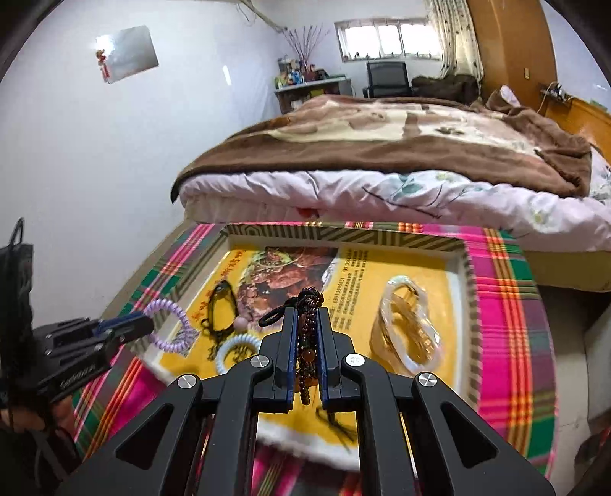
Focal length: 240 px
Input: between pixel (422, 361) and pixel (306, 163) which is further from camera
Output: Pixel (306, 163)
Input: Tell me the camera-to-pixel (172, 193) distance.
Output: 33.1 inches
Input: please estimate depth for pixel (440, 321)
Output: 7.6 inches
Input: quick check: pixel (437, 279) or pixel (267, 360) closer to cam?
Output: Pixel (267, 360)
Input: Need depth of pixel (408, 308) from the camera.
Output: 7.9 inches
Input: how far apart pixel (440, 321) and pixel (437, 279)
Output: 2.2 inches
